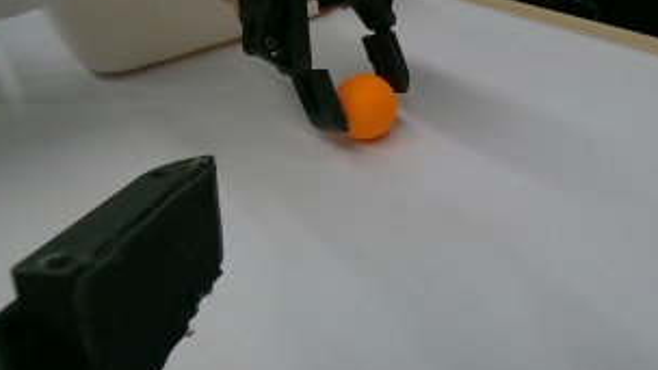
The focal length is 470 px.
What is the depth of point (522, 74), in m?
0.374
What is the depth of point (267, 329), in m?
0.188
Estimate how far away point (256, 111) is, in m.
0.337
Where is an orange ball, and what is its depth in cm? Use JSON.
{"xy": [369, 98], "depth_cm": 27.5}
